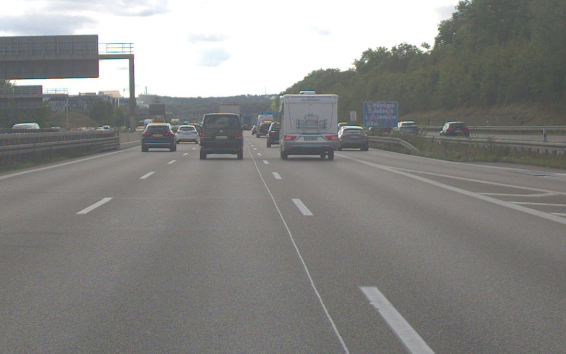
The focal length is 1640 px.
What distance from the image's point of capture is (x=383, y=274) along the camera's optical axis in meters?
16.5

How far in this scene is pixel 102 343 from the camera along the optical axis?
1123 cm

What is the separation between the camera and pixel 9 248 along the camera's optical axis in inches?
751

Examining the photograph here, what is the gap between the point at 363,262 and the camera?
17772 mm

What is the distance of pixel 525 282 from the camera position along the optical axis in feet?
50.6

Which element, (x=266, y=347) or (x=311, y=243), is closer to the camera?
(x=266, y=347)

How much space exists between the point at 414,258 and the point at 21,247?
459cm

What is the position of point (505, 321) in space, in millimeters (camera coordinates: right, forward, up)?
(1695, 12617, -1093)

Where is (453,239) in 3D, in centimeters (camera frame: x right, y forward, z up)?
(217, 2100, -79)

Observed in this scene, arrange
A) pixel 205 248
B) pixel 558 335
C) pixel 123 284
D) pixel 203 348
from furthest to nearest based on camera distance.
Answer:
1. pixel 205 248
2. pixel 123 284
3. pixel 558 335
4. pixel 203 348

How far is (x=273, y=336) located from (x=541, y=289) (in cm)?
417

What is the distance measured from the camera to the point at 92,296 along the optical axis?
14.3 metres

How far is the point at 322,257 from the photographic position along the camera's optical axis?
1816 centimetres

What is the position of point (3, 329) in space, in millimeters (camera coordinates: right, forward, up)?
(-2012, 11826, -1089)

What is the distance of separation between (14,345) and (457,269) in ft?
23.5

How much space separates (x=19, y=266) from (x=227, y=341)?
19.4ft

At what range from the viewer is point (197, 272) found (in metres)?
16.4

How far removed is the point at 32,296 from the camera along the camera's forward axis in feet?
46.7

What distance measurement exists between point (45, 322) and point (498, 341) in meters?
3.44

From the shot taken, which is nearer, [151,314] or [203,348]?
[203,348]

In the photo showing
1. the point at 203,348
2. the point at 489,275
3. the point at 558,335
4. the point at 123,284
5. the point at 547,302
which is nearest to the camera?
the point at 203,348

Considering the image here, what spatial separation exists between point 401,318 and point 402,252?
21.4 ft

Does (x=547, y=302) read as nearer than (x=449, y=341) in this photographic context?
No
